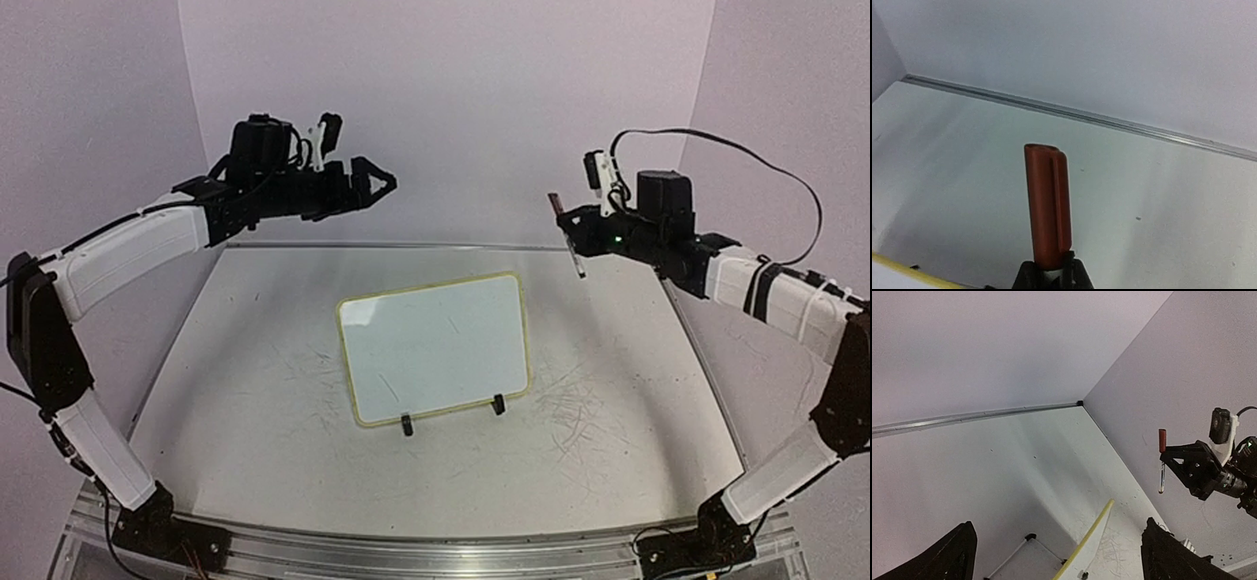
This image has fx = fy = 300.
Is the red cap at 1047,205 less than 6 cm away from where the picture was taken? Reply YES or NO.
NO
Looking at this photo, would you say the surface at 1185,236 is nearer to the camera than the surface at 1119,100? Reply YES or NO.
YES
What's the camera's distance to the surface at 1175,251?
36.4 cm
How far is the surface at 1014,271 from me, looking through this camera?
38.1 cm
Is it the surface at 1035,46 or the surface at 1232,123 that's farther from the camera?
The surface at 1035,46
